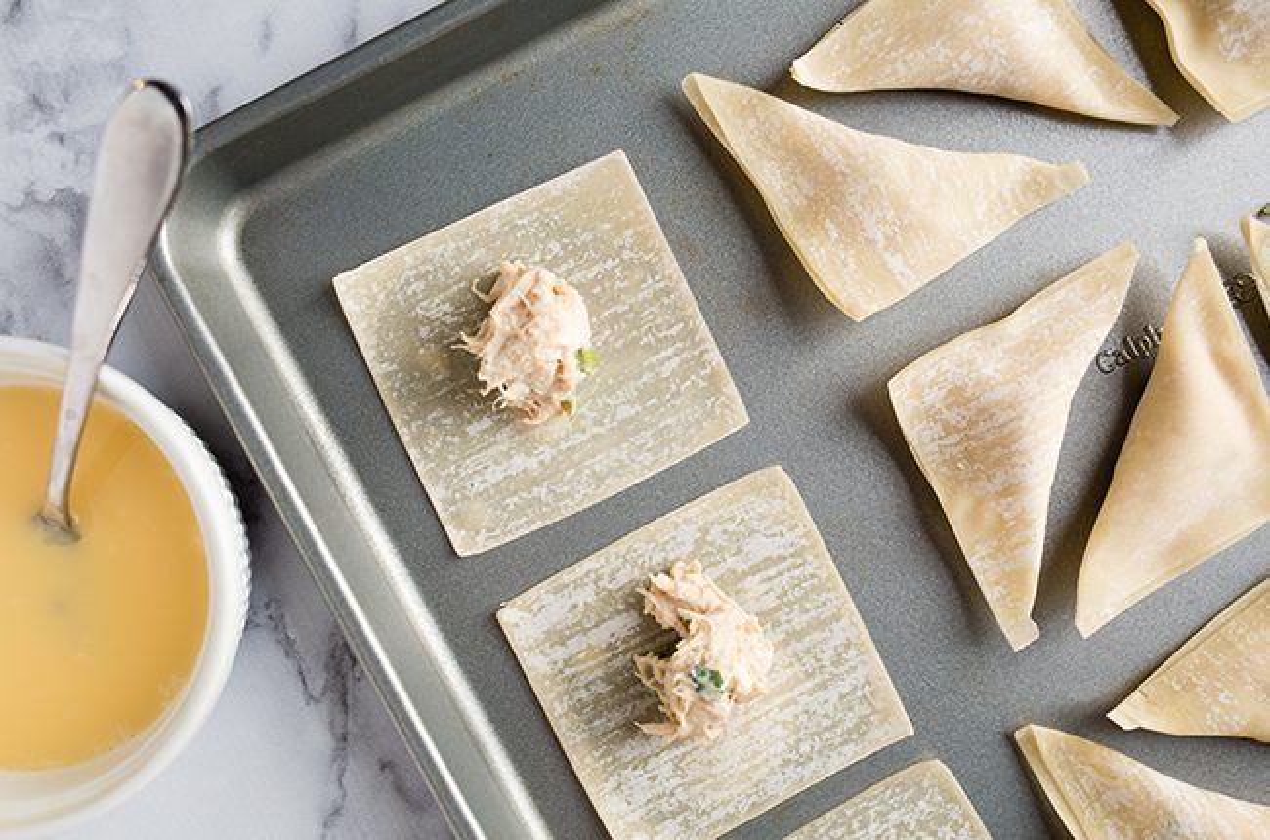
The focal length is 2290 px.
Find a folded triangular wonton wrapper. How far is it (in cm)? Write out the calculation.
Pixel: (872, 194)
Endpoints: (688, 96), (1005, 229)
Apparent span = sqrt((1005 - 688)^2 + (229 - 96)^2) = 344 px
Physical span: about 9.7 cm
Distance = focal length * physical span / apparent span = 2290 * 9.7 / 344 = 64.6 cm
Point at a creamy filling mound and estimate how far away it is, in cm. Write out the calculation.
Pixel: (702, 655)
Endpoints: (692, 561), (708, 739)
Apparent span = sqrt((708 - 692)^2 + (739 - 561)^2) = 179 px
Physical span: about 4.9 cm
Distance = focal length * physical span / apparent span = 2290 * 4.9 / 179 = 62.7 cm
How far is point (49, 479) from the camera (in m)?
0.591
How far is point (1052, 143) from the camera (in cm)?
65.8
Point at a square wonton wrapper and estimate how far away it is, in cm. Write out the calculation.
Pixel: (616, 403)
Endpoints: (389, 411), (694, 301)
Apparent span = sqrt((694 - 389)^2 + (411 - 301)^2) = 324 px
Physical span: about 9.0 cm
Distance = focal length * physical span / apparent span = 2290 * 9.0 / 324 = 63.6 cm
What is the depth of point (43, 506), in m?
0.600
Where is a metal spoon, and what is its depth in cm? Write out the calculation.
Pixel: (114, 256)
Endpoints: (47, 530), (161, 84)
Apparent span = sqrt((161 - 47)^2 + (530 - 84)^2) = 460 px
Physical span: about 11.3 cm
Distance = focal length * physical span / apparent span = 2290 * 11.3 / 460 = 56.3 cm
